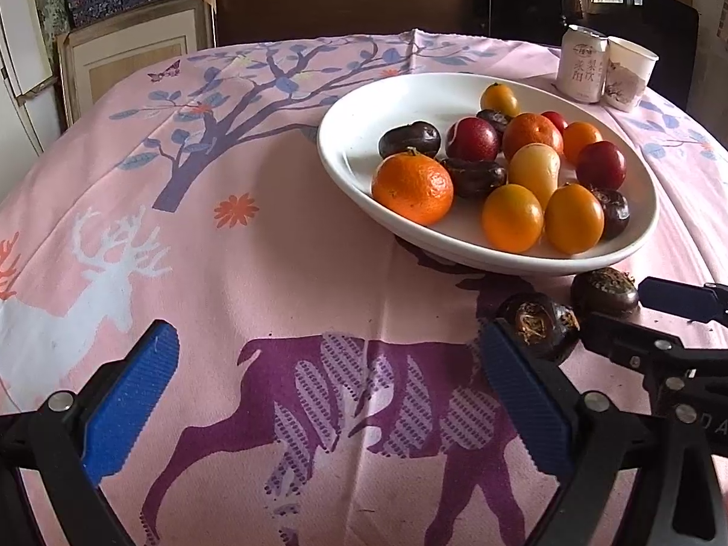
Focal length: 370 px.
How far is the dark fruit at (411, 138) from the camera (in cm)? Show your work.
True size ~ 4.1 cm
Endpoints: (380, 140), (441, 138)
Size in pixels = sqrt((441 - 380)**2 + (140 - 138)**2) = 61 px
Distance from the camera = focal length * true size / size in pixels = 370 * 4.1 / 61 = 24.9 cm
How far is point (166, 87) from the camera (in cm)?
46.8
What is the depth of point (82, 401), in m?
0.064
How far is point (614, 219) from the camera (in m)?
0.177
